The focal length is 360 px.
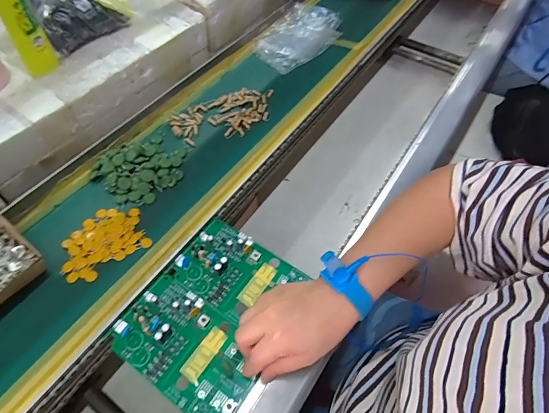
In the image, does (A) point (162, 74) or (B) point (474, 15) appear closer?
(A) point (162, 74)

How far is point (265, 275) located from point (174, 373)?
14.6cm

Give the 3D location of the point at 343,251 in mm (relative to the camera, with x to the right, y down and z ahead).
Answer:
(86, 56, 459)

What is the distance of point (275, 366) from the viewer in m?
0.341

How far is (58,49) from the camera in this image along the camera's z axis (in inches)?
21.41

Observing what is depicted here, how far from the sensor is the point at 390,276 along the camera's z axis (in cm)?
35.0

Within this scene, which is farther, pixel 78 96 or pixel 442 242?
pixel 78 96

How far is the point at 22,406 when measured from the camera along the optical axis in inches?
13.24

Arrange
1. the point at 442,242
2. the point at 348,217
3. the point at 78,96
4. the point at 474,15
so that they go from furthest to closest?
1. the point at 474,15
2. the point at 348,217
3. the point at 78,96
4. the point at 442,242

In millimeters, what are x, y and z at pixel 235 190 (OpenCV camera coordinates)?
(-55, -22, 504)

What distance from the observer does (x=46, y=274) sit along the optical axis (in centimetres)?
41.9

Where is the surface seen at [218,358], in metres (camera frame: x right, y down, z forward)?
(-0.060, 0.160, 0.377)

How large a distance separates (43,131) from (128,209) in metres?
0.174

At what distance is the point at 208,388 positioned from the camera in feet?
1.188

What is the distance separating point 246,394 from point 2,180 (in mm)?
439

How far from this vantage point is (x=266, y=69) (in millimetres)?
657

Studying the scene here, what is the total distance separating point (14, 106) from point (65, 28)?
0.476 feet

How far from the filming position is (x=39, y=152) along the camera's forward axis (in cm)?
51.2

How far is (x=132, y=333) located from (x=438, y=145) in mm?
705

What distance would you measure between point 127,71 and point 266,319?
463 millimetres

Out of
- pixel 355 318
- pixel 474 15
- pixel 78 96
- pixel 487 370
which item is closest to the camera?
pixel 487 370

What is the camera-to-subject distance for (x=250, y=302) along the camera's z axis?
1.366 ft
